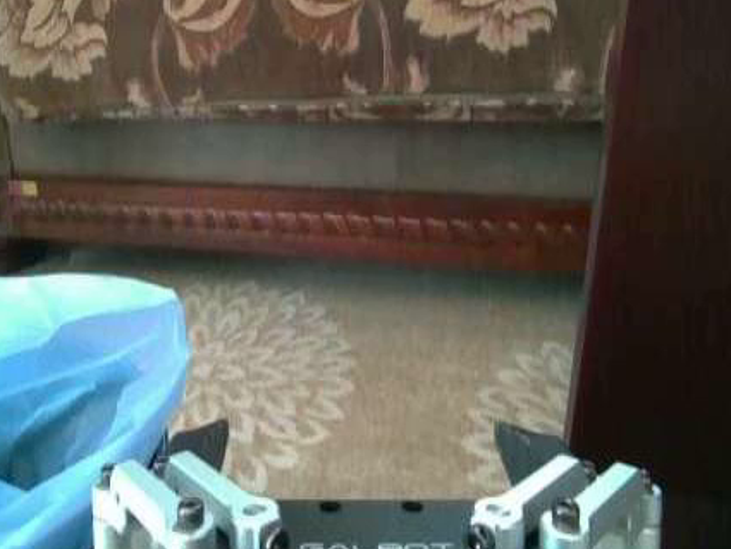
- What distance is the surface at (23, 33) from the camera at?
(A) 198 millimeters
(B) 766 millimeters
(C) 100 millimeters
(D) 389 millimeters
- (B)
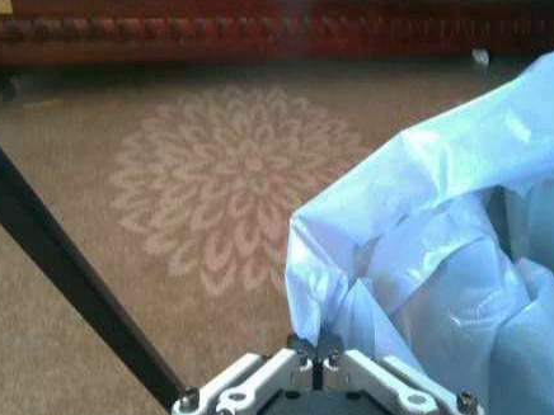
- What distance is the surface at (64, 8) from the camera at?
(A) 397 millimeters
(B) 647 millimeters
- (B)
